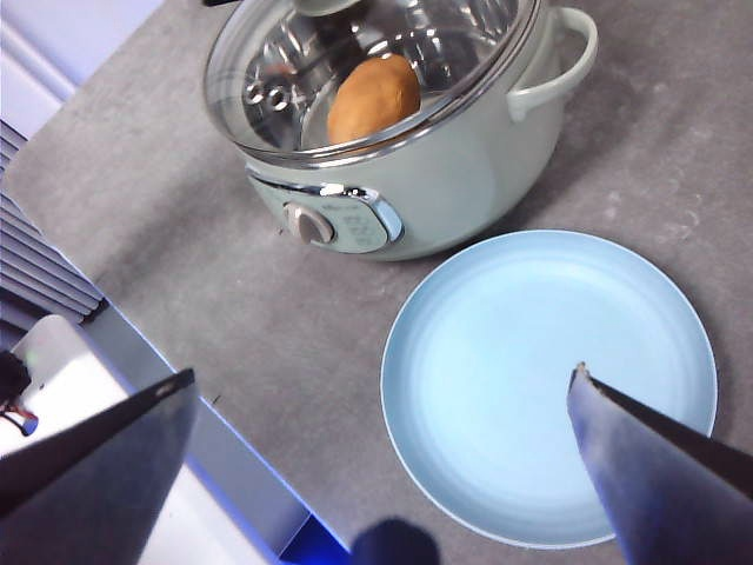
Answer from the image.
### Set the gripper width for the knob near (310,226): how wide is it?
About 37 mm

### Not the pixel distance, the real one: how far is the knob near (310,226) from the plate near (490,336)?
About 147 mm

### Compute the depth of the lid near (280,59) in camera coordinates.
About 423 mm

